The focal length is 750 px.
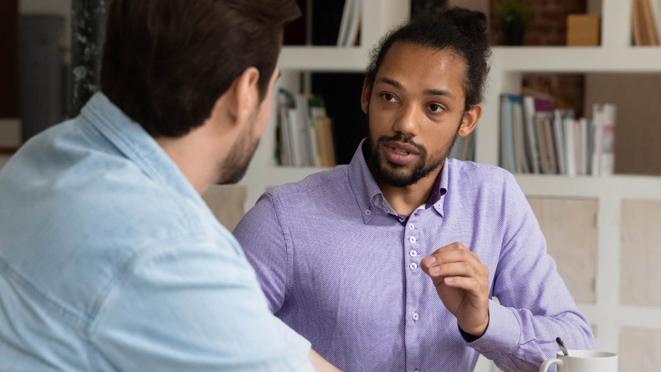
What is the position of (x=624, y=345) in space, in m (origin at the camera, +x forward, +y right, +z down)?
(2.94, 1.15, 0.62)

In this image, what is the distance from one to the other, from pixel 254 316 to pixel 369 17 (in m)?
2.52

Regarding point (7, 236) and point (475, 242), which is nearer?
point (7, 236)

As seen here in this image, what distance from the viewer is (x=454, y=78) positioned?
1.56 metres

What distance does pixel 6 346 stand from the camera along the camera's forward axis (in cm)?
74

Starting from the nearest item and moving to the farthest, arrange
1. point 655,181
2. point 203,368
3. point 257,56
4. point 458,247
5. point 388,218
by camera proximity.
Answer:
point 203,368 → point 257,56 → point 458,247 → point 388,218 → point 655,181

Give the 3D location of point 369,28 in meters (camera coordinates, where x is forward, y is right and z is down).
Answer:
(3.10, 0.16, -0.65)

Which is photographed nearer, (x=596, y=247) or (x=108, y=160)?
(x=108, y=160)

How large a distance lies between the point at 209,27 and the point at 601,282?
8.30ft

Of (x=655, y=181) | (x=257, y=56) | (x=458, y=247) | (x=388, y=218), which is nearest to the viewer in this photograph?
(x=257, y=56)

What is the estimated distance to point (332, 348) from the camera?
4.75ft

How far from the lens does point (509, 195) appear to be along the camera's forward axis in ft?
5.24

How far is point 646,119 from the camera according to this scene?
5.44 meters

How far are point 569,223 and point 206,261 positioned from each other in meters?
2.51

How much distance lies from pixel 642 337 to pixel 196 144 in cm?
254

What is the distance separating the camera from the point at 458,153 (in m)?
3.12

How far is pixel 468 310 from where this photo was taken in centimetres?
129

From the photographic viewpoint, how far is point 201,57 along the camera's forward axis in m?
0.81

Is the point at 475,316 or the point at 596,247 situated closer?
the point at 475,316

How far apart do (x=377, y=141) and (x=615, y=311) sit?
6.05 ft

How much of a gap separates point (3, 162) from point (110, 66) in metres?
3.85

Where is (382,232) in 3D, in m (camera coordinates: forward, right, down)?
(1.50, 0.10, 0.09)

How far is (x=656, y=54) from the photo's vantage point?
2888 millimetres
